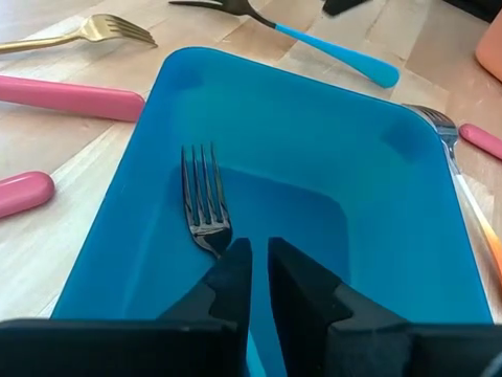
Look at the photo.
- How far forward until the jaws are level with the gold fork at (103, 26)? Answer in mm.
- Roughly 155 mm.
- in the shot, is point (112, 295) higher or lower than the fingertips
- Lower.
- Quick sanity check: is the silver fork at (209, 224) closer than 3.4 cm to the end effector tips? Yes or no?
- No.
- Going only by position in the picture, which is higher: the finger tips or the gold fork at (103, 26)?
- The gold fork at (103, 26).
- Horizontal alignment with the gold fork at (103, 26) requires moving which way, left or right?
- Left.
